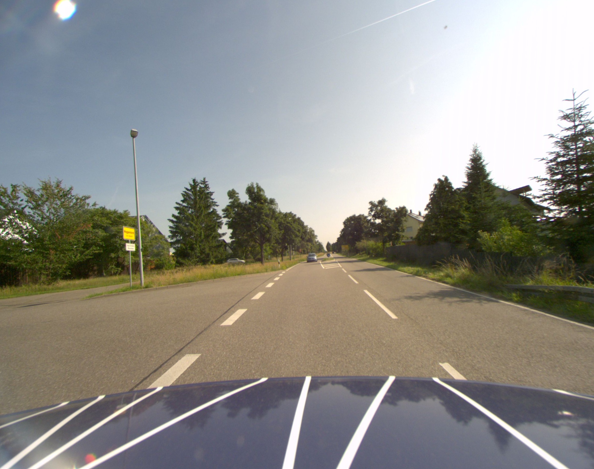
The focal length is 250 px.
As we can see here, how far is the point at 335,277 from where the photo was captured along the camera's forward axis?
14217 millimetres

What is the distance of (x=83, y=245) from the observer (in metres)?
24.4

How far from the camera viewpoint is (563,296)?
5.10m

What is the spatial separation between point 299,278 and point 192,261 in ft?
91.9

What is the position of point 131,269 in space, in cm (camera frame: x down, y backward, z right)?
(448, -3213, -2079)

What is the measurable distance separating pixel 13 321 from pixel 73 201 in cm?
1491

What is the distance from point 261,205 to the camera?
1092 inches

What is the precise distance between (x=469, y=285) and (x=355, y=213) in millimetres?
50116

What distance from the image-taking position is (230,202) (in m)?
31.9

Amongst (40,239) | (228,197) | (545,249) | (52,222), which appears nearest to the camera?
(545,249)

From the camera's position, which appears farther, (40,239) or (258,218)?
(258,218)

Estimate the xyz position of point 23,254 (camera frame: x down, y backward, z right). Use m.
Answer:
(1.35, -16.90, -17.67)

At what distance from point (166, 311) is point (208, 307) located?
1191mm

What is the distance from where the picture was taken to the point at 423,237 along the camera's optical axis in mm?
19291

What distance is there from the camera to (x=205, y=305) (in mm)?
8185

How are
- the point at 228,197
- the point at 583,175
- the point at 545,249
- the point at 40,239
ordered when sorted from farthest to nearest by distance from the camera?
1. the point at 228,197
2. the point at 40,239
3. the point at 545,249
4. the point at 583,175

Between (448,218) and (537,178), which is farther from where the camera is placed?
(448,218)

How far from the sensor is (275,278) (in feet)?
52.2

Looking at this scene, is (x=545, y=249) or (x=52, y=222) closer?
(x=545, y=249)

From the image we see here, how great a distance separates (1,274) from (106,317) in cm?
2039

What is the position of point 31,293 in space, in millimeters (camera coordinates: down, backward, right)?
(3840, -16624, -17094)

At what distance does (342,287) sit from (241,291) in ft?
14.5

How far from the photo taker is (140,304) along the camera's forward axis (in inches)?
379
